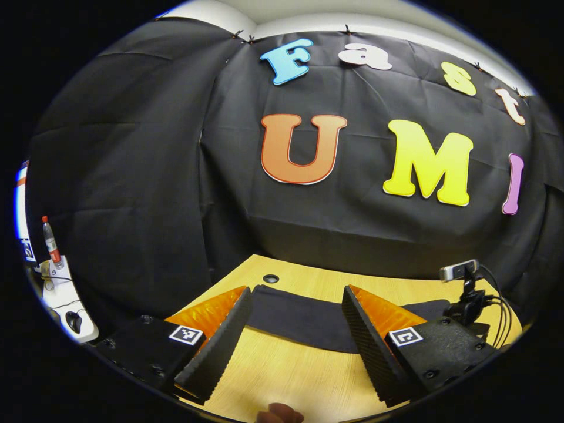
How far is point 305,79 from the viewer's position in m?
0.557

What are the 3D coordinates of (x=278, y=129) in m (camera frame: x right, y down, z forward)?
(-0.019, -0.338, 0.627)

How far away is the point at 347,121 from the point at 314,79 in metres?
0.255

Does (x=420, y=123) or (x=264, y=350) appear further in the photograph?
(x=420, y=123)

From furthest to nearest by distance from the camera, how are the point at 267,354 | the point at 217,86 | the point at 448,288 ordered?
the point at 217,86 > the point at 448,288 > the point at 267,354

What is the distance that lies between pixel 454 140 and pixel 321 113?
491 millimetres

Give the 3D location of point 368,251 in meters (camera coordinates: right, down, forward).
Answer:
(0.298, 0.160, 0.593)

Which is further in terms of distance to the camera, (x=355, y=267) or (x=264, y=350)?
(x=355, y=267)

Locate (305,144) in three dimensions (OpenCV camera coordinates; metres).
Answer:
(0.077, -0.263, 0.604)

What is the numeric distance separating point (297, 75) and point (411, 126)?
1.619 ft

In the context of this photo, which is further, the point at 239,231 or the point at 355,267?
the point at 239,231

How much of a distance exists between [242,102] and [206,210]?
0.535 meters

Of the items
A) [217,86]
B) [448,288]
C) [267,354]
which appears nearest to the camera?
[267,354]

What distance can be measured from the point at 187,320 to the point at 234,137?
729 mm

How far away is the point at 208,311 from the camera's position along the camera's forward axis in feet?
0.322

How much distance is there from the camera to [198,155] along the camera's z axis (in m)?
0.703

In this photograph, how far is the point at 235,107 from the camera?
25.67 inches

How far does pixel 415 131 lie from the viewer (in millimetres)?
450

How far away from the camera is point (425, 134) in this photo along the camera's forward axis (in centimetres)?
43.8

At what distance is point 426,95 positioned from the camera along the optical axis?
391mm

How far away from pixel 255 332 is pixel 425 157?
736 millimetres

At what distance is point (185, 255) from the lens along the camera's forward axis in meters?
0.698

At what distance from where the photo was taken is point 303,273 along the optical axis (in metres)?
0.623
